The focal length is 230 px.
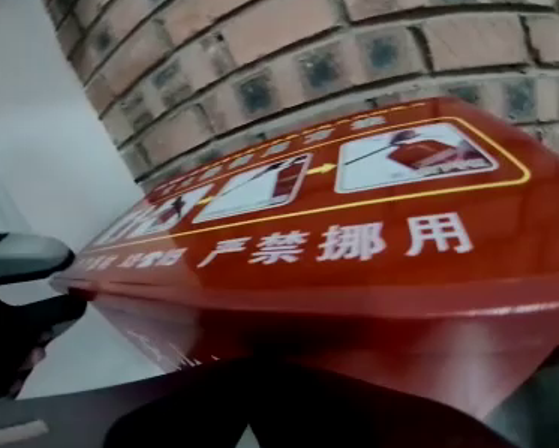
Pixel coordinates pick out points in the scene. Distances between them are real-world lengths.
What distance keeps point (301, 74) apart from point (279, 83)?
0.084 ft

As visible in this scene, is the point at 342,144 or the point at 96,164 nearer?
the point at 342,144

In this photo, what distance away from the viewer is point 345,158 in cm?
12.5

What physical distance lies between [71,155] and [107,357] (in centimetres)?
33.8

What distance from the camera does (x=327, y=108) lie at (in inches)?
9.12

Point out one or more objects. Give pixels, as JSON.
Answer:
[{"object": "brick wall", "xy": [373, 6]}]

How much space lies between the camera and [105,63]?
23.3 cm

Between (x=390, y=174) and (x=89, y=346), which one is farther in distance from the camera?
(x=89, y=346)

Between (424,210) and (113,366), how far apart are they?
1.546 ft

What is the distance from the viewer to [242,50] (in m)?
0.21

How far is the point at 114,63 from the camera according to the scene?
0.762ft

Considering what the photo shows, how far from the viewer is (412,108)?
158mm

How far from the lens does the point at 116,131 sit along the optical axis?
11.55 inches

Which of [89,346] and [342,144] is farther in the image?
[89,346]

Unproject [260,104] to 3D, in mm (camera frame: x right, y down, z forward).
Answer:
(-20, -137, 242)

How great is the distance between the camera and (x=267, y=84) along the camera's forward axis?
9.02 inches

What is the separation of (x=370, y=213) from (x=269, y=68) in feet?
0.71

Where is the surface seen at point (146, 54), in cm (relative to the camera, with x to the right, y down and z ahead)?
(-16.1, -22.2, 22.3)
